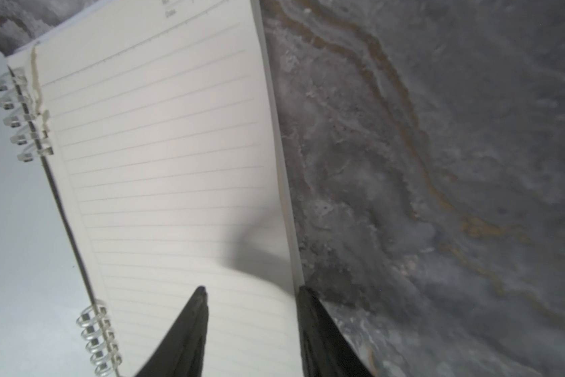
Measured from the camera, the page at pixel x=153, y=98 is ten centimetres away.
For alignment with the page at pixel x=153, y=98, the direction of travel is left.
To aim directly at the page at pixel x=153, y=98, the end effector must shift, in its own camera frame, up.
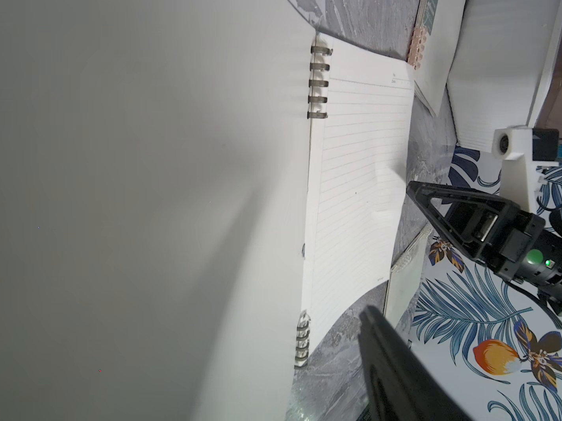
Measured from the camera, the lined page at pixel x=359, y=141 is twenty-five centimetres away.
For alignment with the lined page at pixel x=359, y=141, the direction of travel is right.
